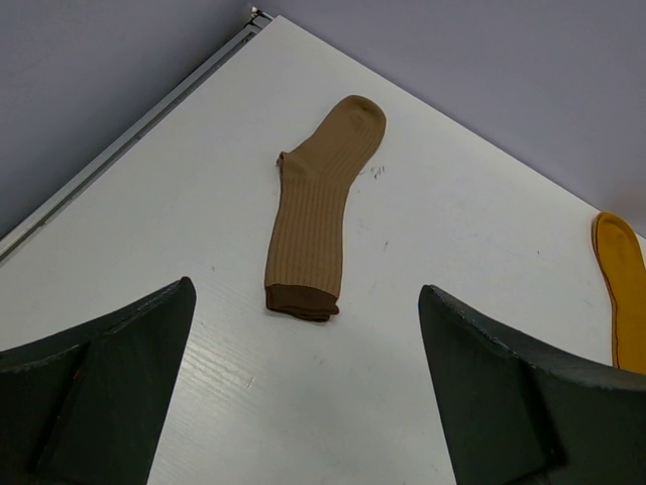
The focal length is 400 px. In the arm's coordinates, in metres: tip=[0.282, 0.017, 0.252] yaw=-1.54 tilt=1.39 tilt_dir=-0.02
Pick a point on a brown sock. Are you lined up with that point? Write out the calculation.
Brown sock: pixel (319, 172)
Spot straight below the gripper: (233, 388)
Offset right in the picture ≈ 0.067 m
Offset up in the picture ≈ 0.243 m
Picture right, in the arm's axes = (cos(yaw), sin(yaw)) = (cos(-1.54), sin(-1.54)) = (0.031, -1.000)
Picture up, in the arm's axes = (-sin(yaw), cos(yaw)) = (1.000, 0.031)
Move = offset right * picture right + offset up * picture up = 0.067 * (0.031, -1.000) + 0.243 * (1.000, 0.031) = (0.245, -0.059) m
New position = tip + move = (0.282, 0.017) + (0.245, -0.059) = (0.527, -0.042) m
Distance to move = sqrt(0.245^2 + (-0.059)^2) = 0.252 m
Lined up (within 0.02 m)? 0.252 >= 0.02, so no
